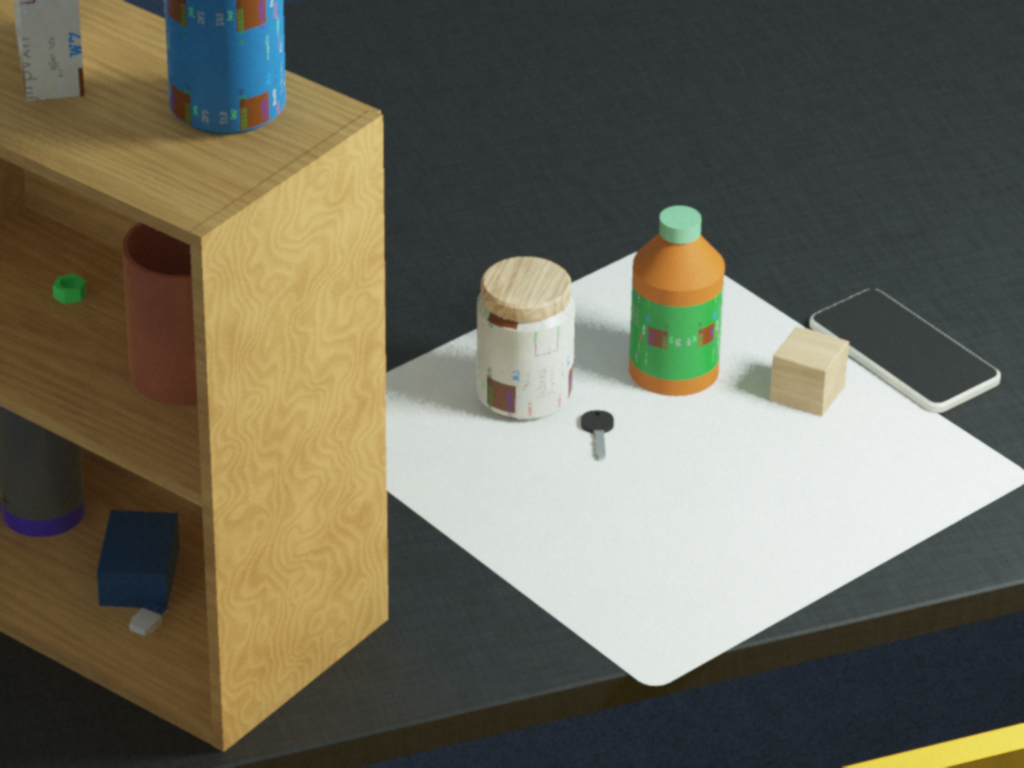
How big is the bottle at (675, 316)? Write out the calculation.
True span ≈ 14.7 cm
Endpoints: (672, 396), (680, 206)
Apparent span = sqrt((680 - 672)^2 + (396 - 206)^2) = 190 px
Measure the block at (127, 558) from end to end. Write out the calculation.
True span ≈ 5.2 cm
Endpoints: (100, 557), (176, 561)
Apparent span = sqrt((176 - 100)^2 + (561 - 557)^2) = 76 px
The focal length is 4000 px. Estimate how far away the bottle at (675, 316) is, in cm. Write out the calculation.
Distance = focal length * true span / apparent span = 4000 * 14.7 / 190 = 309.5 cm
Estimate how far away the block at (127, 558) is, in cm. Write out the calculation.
Distance = focal length * true span / apparent span = 4000 * 5.2 / 76 = 273.7 cm
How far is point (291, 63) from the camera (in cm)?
334.3
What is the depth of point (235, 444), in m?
2.52
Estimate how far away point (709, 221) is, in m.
3.16
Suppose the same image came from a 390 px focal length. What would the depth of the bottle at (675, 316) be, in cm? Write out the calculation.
Distance = focal length * true span / apparent span = 390 * 14.7 / 190 = 30.2 cm
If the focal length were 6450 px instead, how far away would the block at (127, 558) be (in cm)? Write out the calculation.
Distance = focal length * true span / apparent span = 6450 * 5.2 / 76 = 441.3 cm
